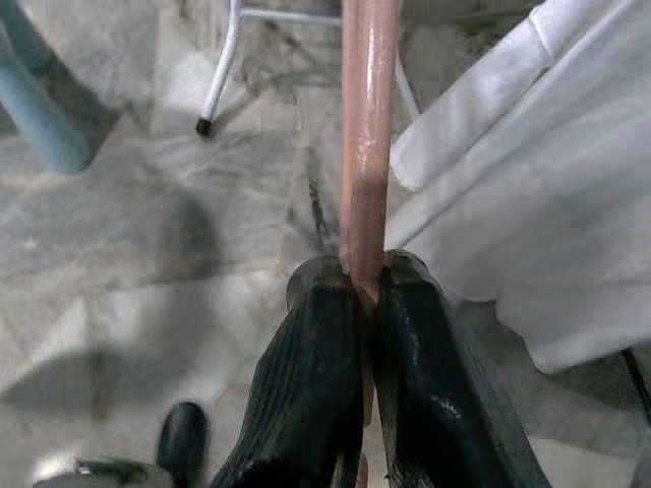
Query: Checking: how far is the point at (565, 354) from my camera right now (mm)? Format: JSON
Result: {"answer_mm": 787}
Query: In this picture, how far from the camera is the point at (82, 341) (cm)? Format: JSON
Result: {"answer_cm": 65.8}
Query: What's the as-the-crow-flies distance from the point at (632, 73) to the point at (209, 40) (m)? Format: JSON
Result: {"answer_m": 0.834}
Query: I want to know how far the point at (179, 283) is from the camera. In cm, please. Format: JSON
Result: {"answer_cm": 72.2}
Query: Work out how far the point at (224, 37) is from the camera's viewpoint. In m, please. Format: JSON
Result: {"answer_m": 0.937}
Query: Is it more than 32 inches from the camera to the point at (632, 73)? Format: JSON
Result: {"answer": false}
